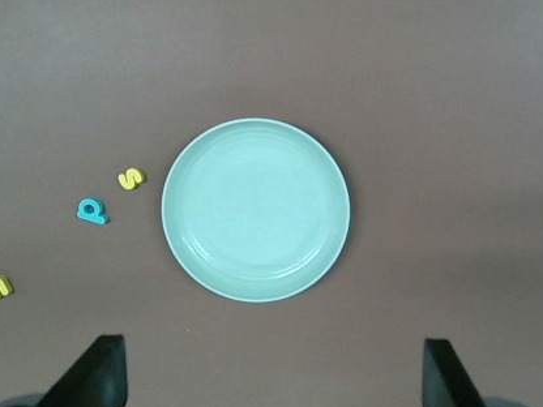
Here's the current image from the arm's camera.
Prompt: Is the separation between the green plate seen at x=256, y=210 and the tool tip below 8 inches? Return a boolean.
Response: False

